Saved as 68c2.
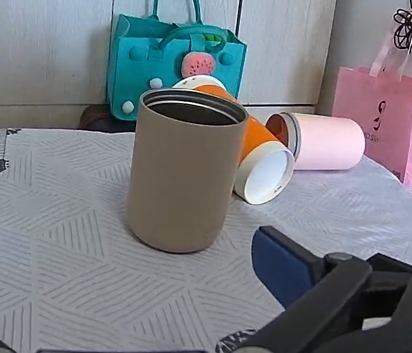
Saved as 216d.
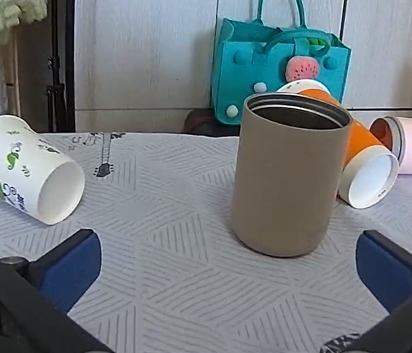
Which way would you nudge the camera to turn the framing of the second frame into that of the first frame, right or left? right
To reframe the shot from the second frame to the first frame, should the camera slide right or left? right
